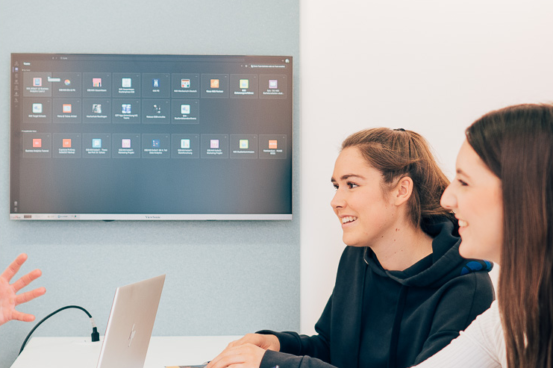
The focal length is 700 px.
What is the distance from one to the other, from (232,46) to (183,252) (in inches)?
33.8

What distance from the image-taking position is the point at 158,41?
282cm

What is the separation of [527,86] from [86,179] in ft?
6.10

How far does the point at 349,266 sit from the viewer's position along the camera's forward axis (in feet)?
7.42

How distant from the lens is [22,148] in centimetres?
268

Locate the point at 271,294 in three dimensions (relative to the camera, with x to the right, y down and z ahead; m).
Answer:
(-0.03, 0.45, 2.86)

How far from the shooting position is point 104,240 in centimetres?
278

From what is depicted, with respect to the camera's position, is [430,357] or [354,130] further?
[354,130]

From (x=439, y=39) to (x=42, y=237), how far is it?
1.82 metres

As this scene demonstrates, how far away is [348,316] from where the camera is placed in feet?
7.12

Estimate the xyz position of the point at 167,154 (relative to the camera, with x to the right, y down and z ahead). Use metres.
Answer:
(-0.44, -0.11, 2.76)

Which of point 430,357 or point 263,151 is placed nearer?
point 430,357

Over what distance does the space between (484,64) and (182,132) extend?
130cm

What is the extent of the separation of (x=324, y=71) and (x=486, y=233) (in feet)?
5.40

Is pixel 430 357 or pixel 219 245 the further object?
pixel 219 245

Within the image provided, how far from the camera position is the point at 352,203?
7.09 ft

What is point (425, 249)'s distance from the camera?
7.01 ft

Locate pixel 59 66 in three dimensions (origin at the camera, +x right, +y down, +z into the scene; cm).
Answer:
(-86, -46, 271)

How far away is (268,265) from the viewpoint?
9.38ft

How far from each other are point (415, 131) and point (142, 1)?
1.22 m

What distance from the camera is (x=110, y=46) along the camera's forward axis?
9.18ft
